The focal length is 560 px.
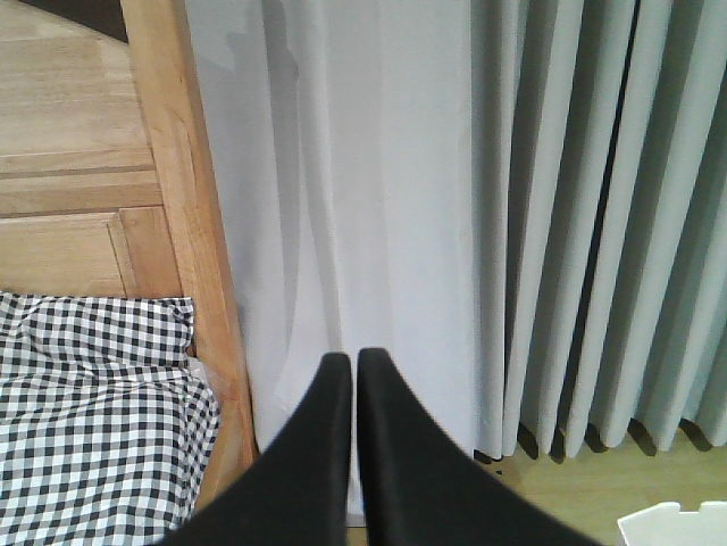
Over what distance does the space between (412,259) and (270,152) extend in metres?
0.286

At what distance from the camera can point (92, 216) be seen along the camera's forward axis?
0.801m

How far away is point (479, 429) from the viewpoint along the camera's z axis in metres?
1.192

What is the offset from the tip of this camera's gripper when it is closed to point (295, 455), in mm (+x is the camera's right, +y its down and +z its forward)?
(-8, -1, -41)

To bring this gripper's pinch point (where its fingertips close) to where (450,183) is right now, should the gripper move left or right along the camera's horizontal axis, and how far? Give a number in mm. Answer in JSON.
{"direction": "right", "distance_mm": 156}

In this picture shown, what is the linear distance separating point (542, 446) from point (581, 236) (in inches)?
20.35

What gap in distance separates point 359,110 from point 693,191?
68.2 centimetres

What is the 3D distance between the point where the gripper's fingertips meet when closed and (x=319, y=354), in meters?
0.914

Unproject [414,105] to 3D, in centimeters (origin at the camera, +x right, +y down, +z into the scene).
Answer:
(9.5, -21.7, 85.0)

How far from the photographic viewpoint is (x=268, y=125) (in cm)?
85.2

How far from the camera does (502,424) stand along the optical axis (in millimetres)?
1179

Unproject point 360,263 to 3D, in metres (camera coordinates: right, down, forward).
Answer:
(0.016, 0.023, 0.930)

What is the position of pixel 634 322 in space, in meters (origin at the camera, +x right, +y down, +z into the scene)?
(0.564, 0.145, 1.134)

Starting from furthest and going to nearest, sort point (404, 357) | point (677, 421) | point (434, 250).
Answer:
point (677, 421)
point (404, 357)
point (434, 250)

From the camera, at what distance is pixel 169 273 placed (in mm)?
843

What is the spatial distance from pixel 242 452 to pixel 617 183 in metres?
0.796

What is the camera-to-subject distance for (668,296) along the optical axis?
3.840 ft

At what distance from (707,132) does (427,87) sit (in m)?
0.519

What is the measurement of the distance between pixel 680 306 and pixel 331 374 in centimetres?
125.5

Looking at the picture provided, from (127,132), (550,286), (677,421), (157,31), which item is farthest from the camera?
(677,421)

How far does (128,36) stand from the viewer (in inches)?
26.88

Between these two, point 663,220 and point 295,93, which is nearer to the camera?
point 295,93

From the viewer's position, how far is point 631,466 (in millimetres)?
1272

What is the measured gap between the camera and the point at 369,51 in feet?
2.705

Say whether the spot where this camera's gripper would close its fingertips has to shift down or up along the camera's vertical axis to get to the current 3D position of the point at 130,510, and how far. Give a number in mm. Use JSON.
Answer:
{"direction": "down", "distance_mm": 247}

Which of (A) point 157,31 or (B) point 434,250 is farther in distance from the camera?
(B) point 434,250

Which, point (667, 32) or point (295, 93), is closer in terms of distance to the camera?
point (295, 93)
